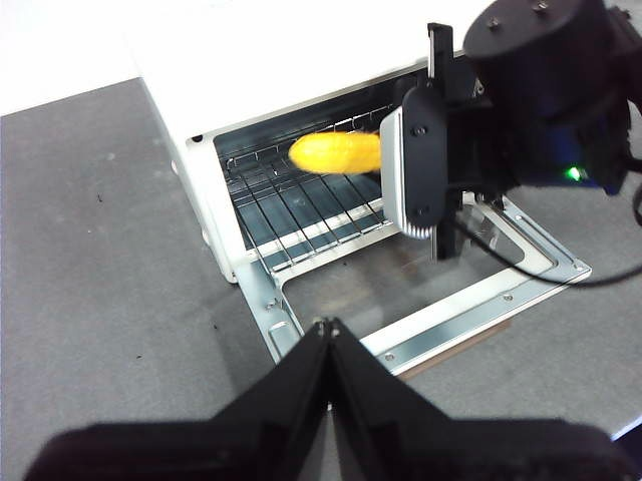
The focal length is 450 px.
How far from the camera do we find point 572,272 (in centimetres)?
40.1

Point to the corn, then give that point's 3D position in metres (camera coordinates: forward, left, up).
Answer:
(337,152), at (0.330, -0.007, 0.064)

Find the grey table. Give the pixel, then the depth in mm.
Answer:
[89, 252], 512 mm

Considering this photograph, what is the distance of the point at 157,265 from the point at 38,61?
0.415 m

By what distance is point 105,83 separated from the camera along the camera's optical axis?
736mm

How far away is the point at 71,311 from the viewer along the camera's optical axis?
18.17 inches

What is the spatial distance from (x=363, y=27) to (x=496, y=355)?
303mm

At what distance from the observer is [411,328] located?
377 millimetres

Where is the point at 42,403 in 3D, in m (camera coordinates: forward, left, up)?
(0.400, 0.250, -0.143)

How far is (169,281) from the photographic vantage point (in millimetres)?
479

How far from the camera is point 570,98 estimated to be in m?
0.204

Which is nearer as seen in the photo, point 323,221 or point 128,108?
point 323,221

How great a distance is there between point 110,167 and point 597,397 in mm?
602

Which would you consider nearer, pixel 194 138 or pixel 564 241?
pixel 194 138

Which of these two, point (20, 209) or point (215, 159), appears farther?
point (20, 209)

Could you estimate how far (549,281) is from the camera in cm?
39.6

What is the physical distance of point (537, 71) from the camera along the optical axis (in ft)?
0.653

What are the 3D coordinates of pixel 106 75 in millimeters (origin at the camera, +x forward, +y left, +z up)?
(727, 351, 263)

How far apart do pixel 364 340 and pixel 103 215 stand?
36.3 centimetres
